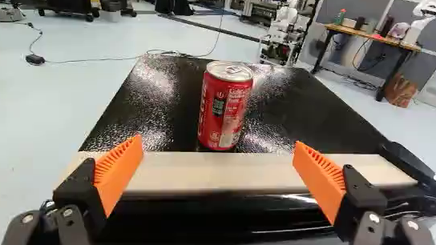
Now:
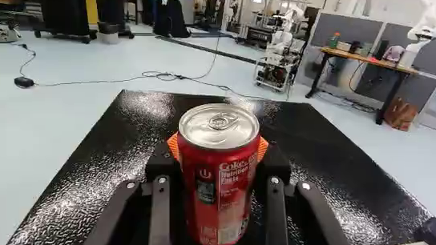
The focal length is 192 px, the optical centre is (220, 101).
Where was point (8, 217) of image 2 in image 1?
[38, 176]
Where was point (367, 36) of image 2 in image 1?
[373, 12]
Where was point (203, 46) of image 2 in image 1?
[207, 24]
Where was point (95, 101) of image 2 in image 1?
[105, 77]
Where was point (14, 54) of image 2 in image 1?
[21, 33]
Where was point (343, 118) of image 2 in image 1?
[342, 92]
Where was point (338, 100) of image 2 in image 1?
[341, 78]
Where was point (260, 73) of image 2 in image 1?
[263, 51]
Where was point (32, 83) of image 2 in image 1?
[43, 60]
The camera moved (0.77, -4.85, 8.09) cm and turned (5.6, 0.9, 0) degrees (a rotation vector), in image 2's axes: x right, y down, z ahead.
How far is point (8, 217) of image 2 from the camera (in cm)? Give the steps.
Match in image 1: (38, 176)
Lens distortion: too large to triangulate
Depth: about 81.5 cm
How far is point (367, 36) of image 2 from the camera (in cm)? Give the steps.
Match in image 1: (373, 12)
Lens distortion: small
With the camera's turn undone = (373, 12) rotated by (-5.6, -0.9, 0) degrees = (362, 35)
Disparity in x = 362 - 367 = -5 px, too small to triangulate
Depth: about 264.3 cm
